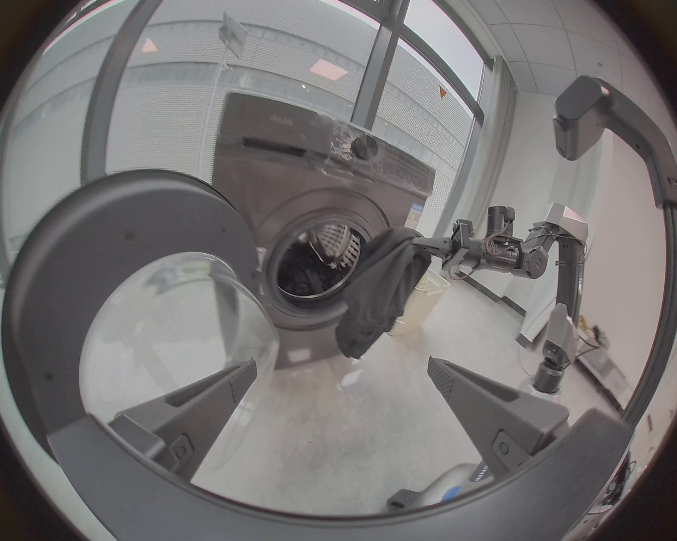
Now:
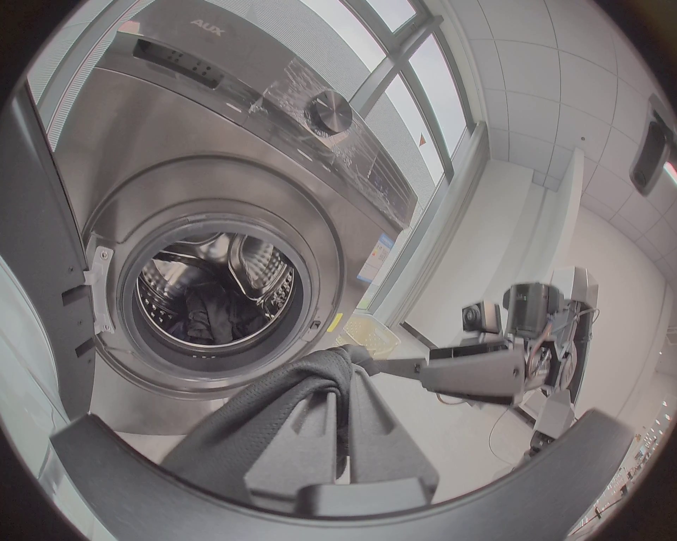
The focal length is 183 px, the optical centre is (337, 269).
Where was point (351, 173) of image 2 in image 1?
[384, 175]
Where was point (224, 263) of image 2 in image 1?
[306, 243]
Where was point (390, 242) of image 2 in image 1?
[420, 207]
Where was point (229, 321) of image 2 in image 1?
[320, 279]
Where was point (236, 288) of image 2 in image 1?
[317, 258]
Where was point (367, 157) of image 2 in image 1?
[391, 161]
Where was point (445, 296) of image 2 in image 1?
hidden
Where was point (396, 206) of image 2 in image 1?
[418, 183]
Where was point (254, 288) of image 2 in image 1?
[329, 256]
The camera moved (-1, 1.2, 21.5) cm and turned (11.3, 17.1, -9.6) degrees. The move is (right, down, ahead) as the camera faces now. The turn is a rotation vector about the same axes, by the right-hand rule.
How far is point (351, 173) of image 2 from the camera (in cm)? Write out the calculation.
Match in image 1: (384, 175)
Lens distortion: too large to triangulate
Depth by eye ≈ 25.5 cm
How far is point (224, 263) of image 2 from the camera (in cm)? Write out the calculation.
Match in image 1: (306, 243)
Lens distortion: too large to triangulate
Depth by eye ≈ 48.4 cm
